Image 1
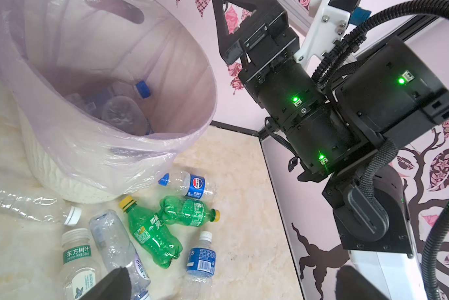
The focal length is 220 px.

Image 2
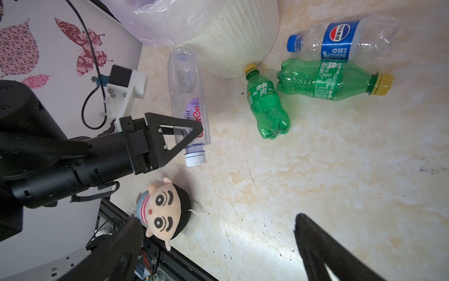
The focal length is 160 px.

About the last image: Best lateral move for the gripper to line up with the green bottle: right.
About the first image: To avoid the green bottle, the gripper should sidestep right.
